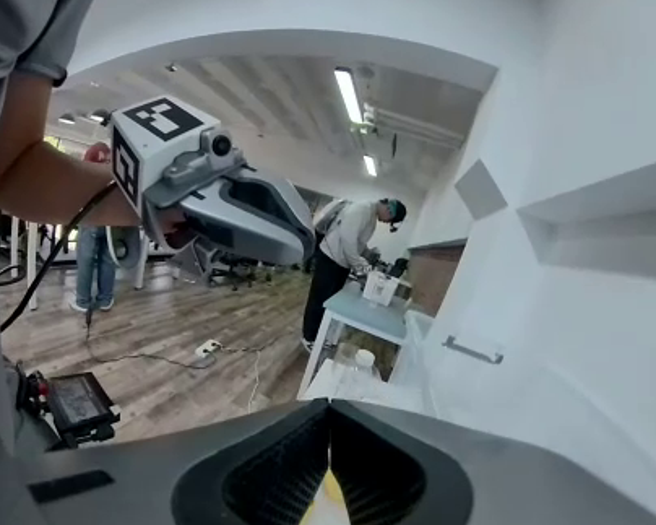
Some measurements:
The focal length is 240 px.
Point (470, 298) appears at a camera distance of 0.8 m.
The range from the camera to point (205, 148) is 0.2 m.
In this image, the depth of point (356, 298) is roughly 1.8 m.
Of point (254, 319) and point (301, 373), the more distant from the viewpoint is point (254, 319).
